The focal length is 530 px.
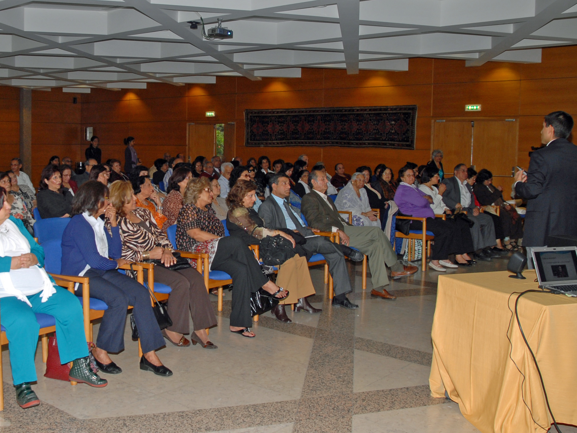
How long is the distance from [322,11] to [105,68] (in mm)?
6849

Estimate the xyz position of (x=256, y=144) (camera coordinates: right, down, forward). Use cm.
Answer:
(-80, -179, 1313)

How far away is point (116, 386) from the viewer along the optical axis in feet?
10.1

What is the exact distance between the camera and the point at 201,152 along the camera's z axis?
14.1 metres

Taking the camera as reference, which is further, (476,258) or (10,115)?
(10,115)

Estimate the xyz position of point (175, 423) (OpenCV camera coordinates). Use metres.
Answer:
(-0.56, 1.03, 2.62)

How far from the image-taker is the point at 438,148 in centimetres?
1071

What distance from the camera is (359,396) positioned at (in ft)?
9.76

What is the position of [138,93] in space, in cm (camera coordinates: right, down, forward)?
(-433, -354, 1511)

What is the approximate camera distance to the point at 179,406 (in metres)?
2.82

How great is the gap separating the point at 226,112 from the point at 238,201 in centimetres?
952

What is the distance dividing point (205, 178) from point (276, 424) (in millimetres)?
2096

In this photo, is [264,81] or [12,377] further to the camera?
[264,81]

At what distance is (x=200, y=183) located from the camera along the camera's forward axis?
409 centimetres

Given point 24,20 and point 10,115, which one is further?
point 10,115

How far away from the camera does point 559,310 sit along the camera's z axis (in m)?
2.32

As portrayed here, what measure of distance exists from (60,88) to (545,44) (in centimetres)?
1364

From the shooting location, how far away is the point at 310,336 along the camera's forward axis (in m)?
4.00

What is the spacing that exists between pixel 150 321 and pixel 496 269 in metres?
4.74

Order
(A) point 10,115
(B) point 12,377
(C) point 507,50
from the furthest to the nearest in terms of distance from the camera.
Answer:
(A) point 10,115, (C) point 507,50, (B) point 12,377

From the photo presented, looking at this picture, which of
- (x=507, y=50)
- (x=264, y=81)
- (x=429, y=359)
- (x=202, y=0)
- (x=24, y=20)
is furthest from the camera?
(x=264, y=81)

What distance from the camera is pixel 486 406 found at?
254cm

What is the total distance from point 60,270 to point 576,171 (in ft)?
10.8
